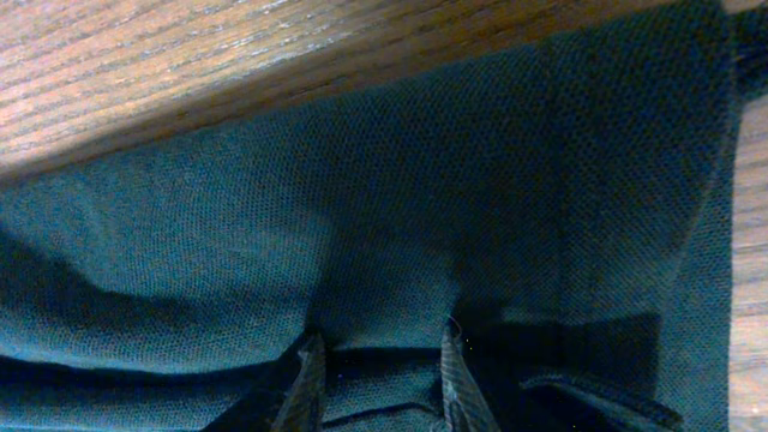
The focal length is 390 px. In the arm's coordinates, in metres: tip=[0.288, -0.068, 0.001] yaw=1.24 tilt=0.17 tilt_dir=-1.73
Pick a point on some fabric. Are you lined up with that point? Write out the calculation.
Fabric: pixel (495, 192)
Spot straight below the gripper: (381, 347)
Gap right in the picture ≈ 0.022 m
Gap up in the picture ≈ 0.044 m
Picture right, in the arm's axes = (cos(yaw), sin(yaw)) = (cos(1.24), sin(1.24)) = (0.325, 0.946)
Picture up, in the arm's axes = (-sin(yaw), cos(yaw)) = (-0.946, 0.325)
Move = gap right * picture right + gap up * picture up = 0.022 * (0.325, 0.946) + 0.044 * (-0.946, 0.325) = (-0.034, 0.035) m
Goal = tip + move = (0.288, -0.068) + (-0.034, 0.035) = (0.254, -0.033) m
Distance to move = sqrt((-0.034)^2 + 0.035^2) = 0.049 m
Lined up (within 0.02 m)? 0.049 >= 0.02, so no
